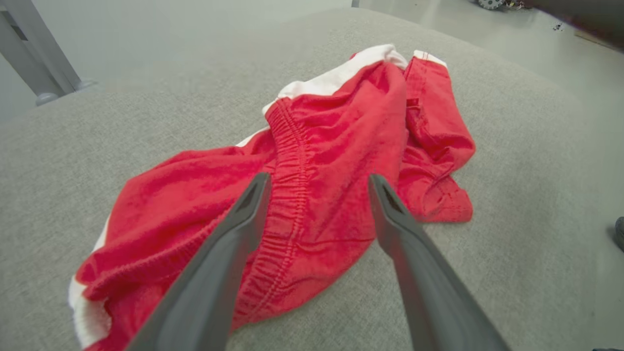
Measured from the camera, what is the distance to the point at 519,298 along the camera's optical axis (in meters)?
0.15

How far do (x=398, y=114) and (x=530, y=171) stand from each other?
163 mm

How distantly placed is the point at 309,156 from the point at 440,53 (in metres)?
0.35

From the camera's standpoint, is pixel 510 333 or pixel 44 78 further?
pixel 44 78

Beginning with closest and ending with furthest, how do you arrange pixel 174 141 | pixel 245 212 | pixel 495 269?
pixel 245 212 → pixel 495 269 → pixel 174 141

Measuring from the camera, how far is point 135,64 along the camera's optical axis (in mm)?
490

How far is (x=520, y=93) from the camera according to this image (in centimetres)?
31.3

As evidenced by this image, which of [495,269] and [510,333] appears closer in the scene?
[510,333]

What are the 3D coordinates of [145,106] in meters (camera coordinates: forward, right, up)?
(0.224, -0.159, 0.066)

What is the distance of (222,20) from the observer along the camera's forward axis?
0.57 meters

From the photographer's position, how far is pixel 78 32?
0.40 m

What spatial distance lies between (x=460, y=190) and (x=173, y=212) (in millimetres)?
194

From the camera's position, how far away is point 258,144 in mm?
180

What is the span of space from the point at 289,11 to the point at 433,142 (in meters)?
0.70

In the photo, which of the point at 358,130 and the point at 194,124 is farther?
the point at 194,124

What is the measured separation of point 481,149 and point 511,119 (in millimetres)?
88

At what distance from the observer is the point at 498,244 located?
0.17m

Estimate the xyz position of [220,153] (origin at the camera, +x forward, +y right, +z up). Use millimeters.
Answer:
(175, -67, 16)

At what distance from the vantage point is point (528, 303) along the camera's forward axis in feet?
0.50

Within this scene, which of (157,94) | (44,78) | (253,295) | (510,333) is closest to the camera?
(253,295)

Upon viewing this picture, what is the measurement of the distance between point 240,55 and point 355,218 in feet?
0.90

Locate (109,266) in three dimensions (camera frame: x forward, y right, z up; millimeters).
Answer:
(117, -101, -46)

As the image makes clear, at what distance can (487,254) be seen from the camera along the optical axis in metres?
0.17
